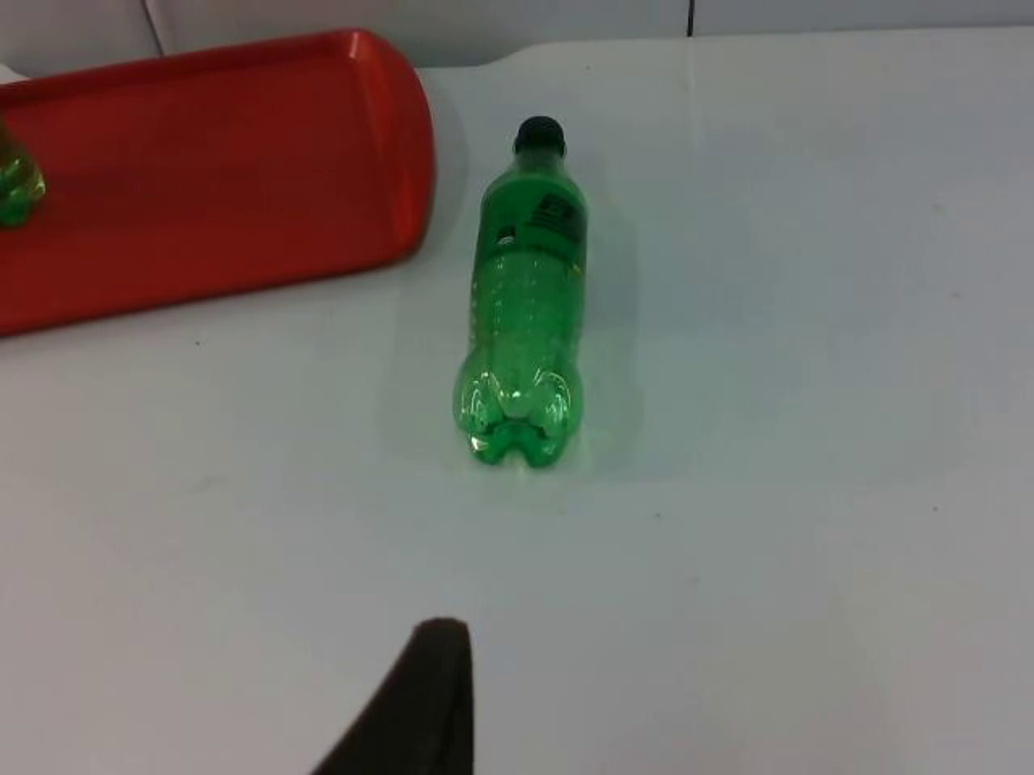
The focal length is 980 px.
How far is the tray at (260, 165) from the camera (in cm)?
63.1
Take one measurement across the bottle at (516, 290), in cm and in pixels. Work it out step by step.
Real size ≈ 5.7 cm
Opposite edges: (473, 289), (584, 292)
Size in pixels = √((584 - 473)² + (292 - 289)²) = 111 px
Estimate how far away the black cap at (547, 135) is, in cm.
59.3
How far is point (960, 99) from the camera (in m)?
0.663
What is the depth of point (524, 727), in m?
0.402
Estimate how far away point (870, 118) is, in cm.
65.6
